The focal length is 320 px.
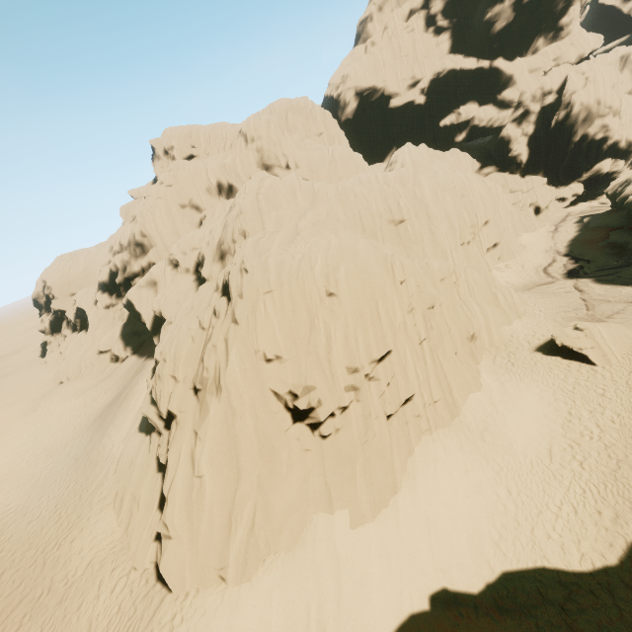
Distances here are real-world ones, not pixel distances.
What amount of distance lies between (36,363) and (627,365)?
7965 cm

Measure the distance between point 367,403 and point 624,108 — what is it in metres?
54.5

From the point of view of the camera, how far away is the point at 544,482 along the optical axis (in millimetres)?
13523

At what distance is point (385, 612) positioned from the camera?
10.3m

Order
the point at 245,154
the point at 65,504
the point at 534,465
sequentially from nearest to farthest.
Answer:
the point at 534,465 → the point at 65,504 → the point at 245,154

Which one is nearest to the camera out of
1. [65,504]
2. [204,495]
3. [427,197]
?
[204,495]

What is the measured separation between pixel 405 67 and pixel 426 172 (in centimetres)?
2191

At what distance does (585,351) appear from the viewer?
1880 cm

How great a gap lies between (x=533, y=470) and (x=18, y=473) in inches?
1229

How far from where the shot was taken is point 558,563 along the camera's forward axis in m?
11.0

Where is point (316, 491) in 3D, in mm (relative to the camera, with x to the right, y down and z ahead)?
(20, 7025, 12664)

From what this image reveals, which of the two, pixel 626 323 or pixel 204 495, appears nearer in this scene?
pixel 204 495

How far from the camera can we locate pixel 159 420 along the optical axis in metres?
16.9

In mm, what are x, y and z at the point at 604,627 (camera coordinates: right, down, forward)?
(8491, 9158, 9289)

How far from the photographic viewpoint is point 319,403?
13297 millimetres

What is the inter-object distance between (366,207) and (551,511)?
22.6 meters

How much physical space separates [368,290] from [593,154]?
1945 inches

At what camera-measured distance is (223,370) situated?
1358 cm

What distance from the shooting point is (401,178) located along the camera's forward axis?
31562 millimetres

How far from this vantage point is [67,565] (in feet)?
45.0

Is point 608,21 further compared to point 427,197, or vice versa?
point 608,21

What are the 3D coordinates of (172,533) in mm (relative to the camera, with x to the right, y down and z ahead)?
(-5240, 7940, 11523)

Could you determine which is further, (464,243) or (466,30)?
(466,30)
